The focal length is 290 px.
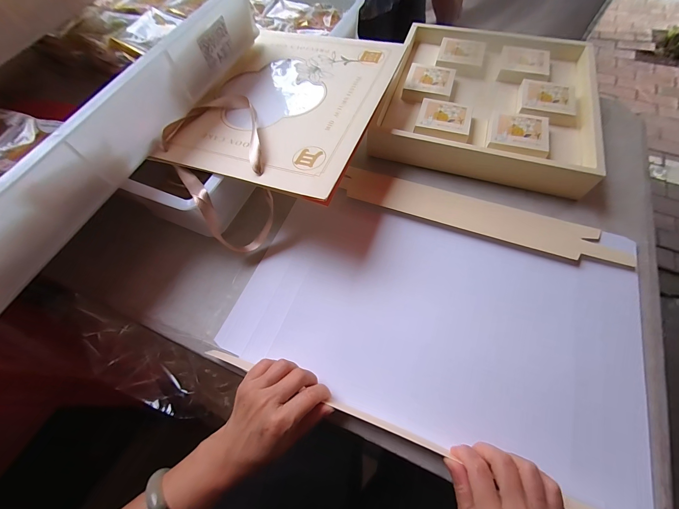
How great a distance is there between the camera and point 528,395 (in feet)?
1.128

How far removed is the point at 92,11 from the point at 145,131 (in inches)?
10.21

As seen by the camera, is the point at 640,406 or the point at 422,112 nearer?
the point at 640,406

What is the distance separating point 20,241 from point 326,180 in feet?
1.068

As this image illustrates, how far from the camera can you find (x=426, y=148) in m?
0.483

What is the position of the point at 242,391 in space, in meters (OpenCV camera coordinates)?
(-0.103, 0.146, 0.307)

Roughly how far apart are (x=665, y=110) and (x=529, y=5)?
1065 mm

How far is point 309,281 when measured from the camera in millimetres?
406

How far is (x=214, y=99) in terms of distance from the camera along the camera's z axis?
1.542 ft

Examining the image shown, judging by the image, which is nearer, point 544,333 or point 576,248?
point 544,333

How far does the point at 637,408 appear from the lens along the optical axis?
32.2cm

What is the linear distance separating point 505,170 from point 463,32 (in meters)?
0.360

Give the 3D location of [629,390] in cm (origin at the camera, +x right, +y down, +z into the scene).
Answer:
(33.3, 15.6, 33.0)

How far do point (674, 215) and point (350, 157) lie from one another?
1872 millimetres

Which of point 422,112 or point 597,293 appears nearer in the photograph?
point 597,293

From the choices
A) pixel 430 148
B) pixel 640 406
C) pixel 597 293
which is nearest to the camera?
pixel 640 406

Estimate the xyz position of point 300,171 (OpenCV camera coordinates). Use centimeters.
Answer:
(-5.0, -10.6, 36.7)

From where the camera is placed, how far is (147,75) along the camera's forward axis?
1.178ft

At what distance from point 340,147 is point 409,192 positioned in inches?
5.47

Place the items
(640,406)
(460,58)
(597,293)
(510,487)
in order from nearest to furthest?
1. (510,487)
2. (640,406)
3. (597,293)
4. (460,58)

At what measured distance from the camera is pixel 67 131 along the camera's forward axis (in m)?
0.295

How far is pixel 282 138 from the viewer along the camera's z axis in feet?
1.323

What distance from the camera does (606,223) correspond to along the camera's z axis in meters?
0.433
